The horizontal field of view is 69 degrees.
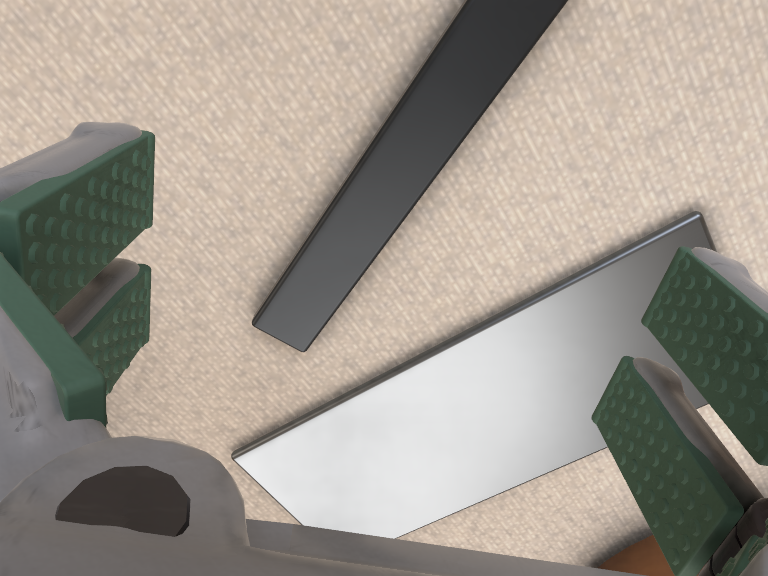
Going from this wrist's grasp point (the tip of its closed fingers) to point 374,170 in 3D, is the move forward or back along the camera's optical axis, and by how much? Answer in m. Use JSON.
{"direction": "forward", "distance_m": 0.060}

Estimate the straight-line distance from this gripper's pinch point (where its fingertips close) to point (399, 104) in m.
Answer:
0.079

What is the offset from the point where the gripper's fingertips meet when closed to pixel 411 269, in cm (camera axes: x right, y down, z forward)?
(0.6, -0.8, 8.7)

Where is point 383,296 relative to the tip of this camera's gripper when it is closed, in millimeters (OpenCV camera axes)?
(-4, 2, 93)

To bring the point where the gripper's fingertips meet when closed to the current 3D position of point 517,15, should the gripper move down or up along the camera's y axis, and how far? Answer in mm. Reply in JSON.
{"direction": "up", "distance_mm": 82}

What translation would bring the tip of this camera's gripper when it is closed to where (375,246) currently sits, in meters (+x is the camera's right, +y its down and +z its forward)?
(-0.007, -0.016, 0.073)

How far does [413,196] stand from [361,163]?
0.021 m

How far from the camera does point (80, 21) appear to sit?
0.572ft

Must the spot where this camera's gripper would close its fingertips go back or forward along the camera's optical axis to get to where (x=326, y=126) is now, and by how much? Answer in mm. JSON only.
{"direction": "forward", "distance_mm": 61}

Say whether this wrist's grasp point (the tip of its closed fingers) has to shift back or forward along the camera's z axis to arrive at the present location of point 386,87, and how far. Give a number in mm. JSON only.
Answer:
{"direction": "forward", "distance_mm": 55}

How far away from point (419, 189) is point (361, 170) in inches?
0.82

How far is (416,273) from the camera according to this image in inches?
8.54

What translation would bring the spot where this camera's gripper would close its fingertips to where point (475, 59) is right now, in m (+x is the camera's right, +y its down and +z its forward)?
(0.024, -0.072, 0.044)

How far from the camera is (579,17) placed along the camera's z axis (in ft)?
0.573

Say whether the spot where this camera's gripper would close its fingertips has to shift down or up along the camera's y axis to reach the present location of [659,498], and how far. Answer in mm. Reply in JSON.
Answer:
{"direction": "down", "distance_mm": 42}

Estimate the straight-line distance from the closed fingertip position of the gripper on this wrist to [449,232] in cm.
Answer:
8.5

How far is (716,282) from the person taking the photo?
110 mm

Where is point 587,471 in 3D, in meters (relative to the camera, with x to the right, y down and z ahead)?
(0.097, 0.088, 0.268)

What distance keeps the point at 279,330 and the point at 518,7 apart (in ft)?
0.455

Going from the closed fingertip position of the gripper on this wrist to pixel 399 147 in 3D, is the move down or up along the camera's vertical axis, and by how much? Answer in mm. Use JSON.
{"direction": "up", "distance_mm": 48}
